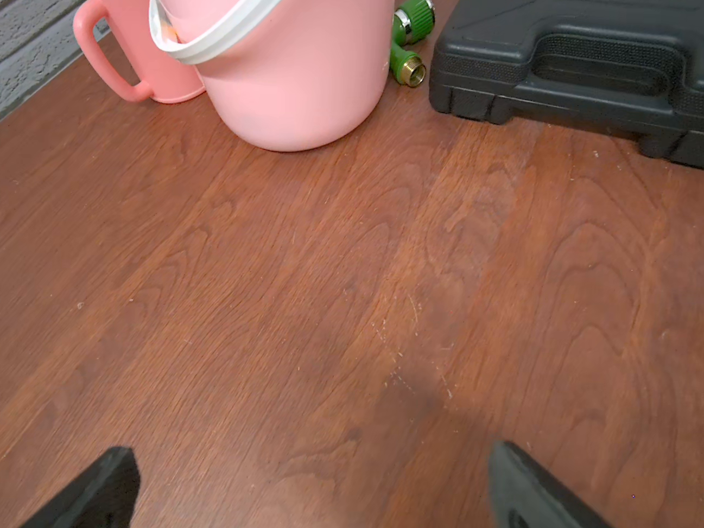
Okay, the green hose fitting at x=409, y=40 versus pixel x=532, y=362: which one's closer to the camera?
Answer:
Pixel x=532, y=362
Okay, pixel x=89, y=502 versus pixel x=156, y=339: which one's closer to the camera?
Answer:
Pixel x=89, y=502
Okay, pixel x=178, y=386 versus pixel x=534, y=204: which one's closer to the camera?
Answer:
Pixel x=178, y=386
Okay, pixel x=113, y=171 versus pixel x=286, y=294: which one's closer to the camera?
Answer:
Pixel x=286, y=294
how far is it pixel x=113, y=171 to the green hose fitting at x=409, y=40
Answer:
336 mm
